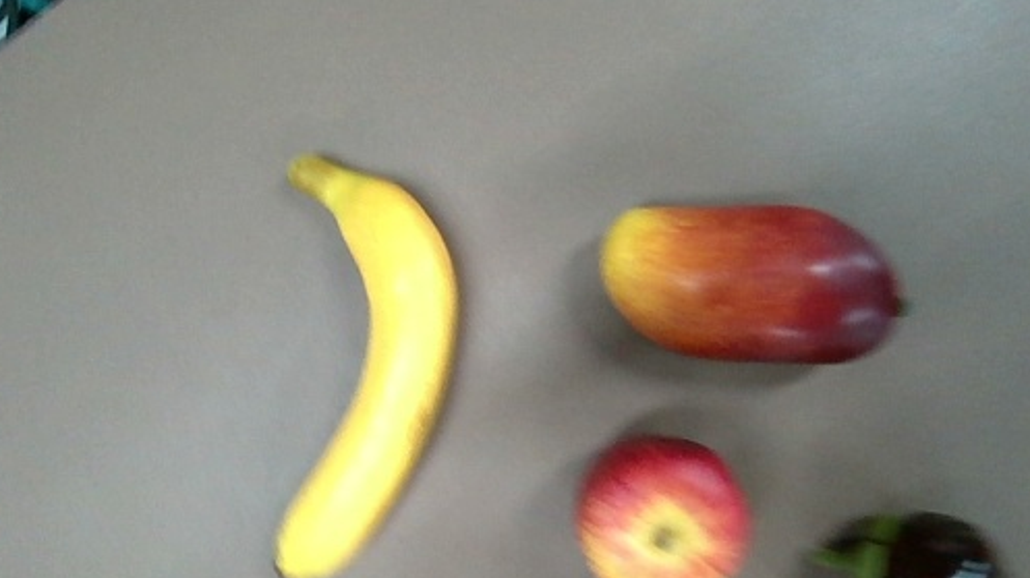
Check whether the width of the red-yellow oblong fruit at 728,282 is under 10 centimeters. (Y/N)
Y
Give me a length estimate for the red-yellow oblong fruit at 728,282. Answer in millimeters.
115 millimeters
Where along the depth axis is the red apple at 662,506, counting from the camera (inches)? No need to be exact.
12 inches
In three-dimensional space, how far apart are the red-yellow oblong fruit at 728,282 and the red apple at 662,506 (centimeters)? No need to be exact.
9 centimeters
